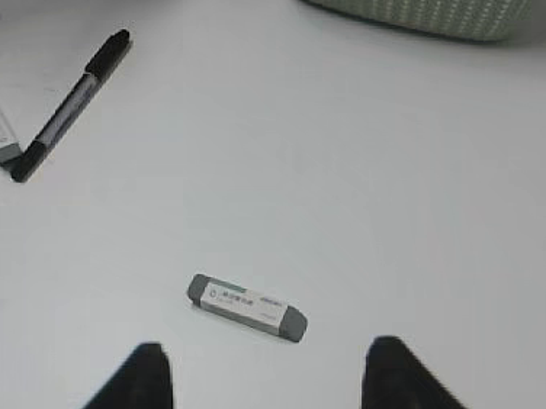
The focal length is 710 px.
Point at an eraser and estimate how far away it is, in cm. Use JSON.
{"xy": [249, 305], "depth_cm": 35.8}
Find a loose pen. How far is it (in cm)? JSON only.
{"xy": [74, 105], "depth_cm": 43.4}
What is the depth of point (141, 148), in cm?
42.3
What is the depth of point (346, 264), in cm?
38.3
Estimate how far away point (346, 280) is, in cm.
37.7
